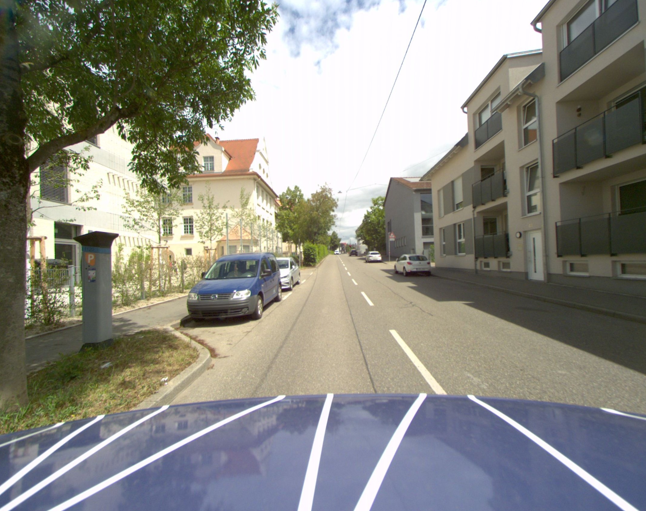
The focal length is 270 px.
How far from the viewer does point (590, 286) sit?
849 cm

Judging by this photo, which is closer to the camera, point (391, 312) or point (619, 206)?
point (391, 312)

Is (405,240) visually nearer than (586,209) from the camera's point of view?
No

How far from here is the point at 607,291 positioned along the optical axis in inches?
311

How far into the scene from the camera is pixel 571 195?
942 cm

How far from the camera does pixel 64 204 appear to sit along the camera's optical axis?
1371cm

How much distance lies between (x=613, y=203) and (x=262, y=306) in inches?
476

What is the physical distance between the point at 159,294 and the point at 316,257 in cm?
2043

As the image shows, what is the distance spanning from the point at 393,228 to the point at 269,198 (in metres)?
20.9

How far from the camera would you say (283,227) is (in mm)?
52115

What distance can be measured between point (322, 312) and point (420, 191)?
29633 millimetres

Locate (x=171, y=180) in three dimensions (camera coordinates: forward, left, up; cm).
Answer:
(417, 225, 111)

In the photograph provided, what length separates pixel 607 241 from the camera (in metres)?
7.71

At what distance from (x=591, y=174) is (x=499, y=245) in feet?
16.6

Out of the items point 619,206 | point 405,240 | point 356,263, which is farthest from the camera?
point 405,240

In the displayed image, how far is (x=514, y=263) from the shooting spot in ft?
39.7

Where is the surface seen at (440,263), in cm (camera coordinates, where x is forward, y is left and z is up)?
(2092, -909, -60)

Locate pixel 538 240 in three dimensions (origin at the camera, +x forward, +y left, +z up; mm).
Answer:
(10849, -8753, 607)

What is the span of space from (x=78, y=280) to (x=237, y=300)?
2.92 m

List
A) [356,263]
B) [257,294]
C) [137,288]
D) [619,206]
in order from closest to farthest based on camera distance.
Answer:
[257,294], [137,288], [619,206], [356,263]

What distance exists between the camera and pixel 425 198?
126 ft

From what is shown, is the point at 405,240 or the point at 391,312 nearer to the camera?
the point at 391,312

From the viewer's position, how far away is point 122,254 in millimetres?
16954
